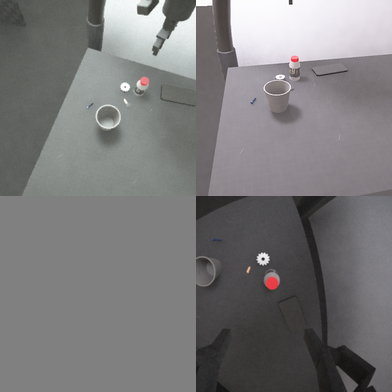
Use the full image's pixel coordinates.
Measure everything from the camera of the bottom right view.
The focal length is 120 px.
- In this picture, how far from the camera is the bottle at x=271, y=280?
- Maybe 11.0 inches.
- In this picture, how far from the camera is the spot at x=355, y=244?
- Maybe 20.4 inches.
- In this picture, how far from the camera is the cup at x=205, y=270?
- Maybe 11.7 inches.
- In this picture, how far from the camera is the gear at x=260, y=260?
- Maybe 13.0 inches.
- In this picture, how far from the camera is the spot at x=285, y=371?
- Maybe 22.1 inches.
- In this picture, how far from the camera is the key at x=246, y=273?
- Maybe 13.6 inches.
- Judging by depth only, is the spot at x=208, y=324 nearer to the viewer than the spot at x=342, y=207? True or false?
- True
